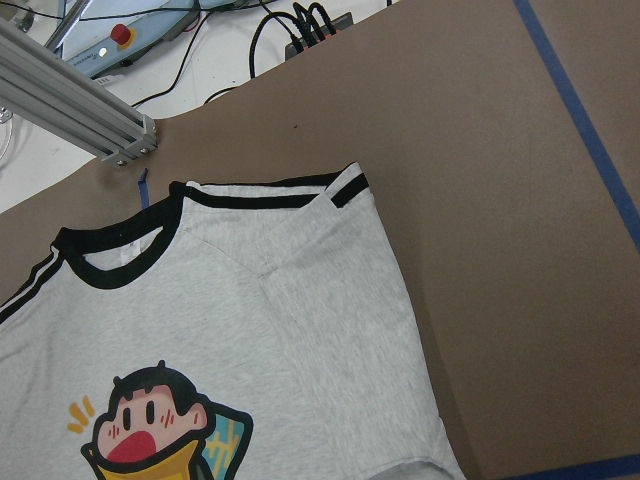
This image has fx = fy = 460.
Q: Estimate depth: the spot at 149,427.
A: The depth is 16.1 in.
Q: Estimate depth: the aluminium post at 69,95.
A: The depth is 16.3 in.
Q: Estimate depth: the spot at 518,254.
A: The depth is 12.8 in.
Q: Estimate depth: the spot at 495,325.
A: The depth is 12.5 in.
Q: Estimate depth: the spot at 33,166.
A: The depth is 30.9 in.
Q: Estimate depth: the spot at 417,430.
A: The depth is 11.9 in.
